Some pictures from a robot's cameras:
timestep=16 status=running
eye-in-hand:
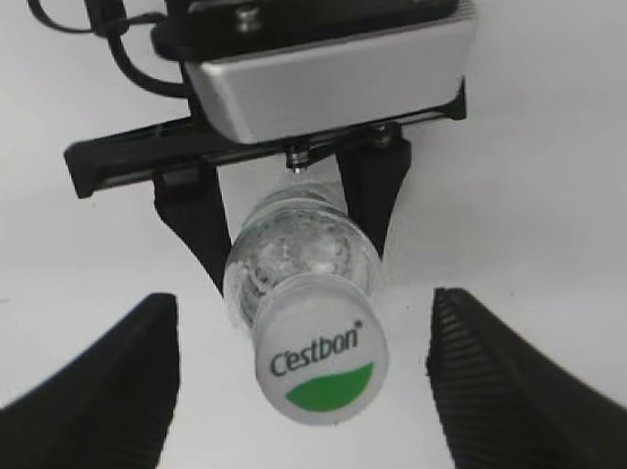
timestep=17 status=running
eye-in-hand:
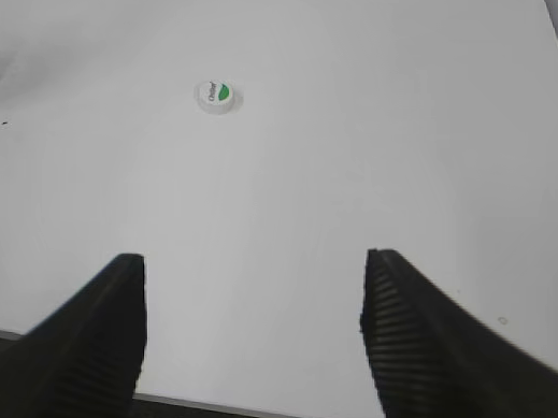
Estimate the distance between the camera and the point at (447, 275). Roughly 0.394 m.
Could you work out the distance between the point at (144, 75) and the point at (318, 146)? Roughly 0.167 m.
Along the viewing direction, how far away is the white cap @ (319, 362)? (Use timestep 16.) Roughly 0.122 m.
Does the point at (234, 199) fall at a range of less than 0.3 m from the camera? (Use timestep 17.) No.
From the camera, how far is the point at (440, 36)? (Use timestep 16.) Roughly 0.130 m.
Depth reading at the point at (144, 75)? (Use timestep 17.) Roughly 0.460 m.
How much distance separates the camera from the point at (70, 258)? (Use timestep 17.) Roughly 0.360 m.
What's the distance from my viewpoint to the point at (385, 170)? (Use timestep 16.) Roughly 0.215 m.
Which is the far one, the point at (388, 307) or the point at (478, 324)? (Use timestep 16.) The point at (388, 307).
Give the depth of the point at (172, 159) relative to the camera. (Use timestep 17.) Roughly 0.416 m.
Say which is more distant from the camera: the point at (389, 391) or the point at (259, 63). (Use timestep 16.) The point at (389, 391).
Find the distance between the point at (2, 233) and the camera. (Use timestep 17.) Roughly 0.362 m.
